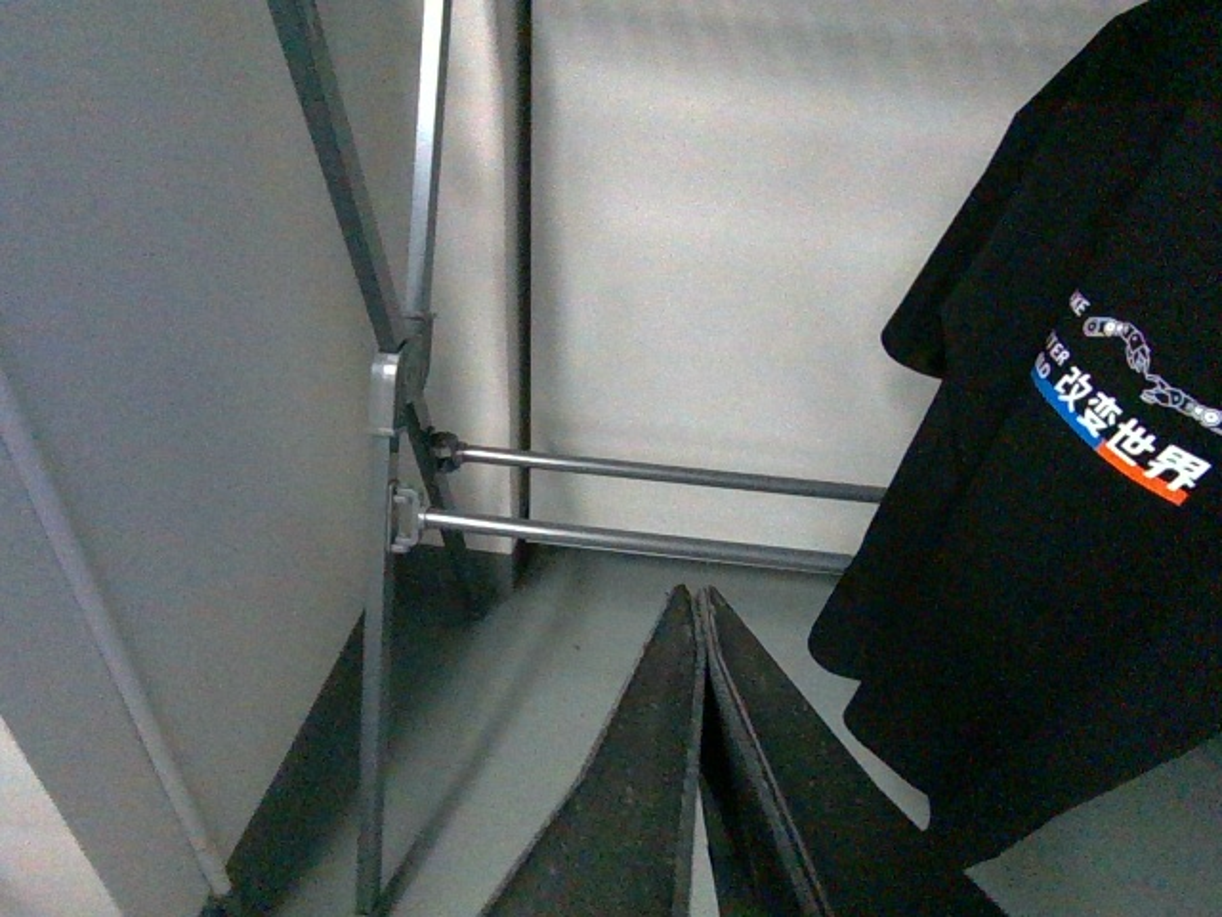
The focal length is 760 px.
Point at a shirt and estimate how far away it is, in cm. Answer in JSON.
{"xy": [1070, 442], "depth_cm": 58.7}
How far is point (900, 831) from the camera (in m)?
0.064
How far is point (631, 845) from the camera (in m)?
0.061
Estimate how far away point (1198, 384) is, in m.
0.500
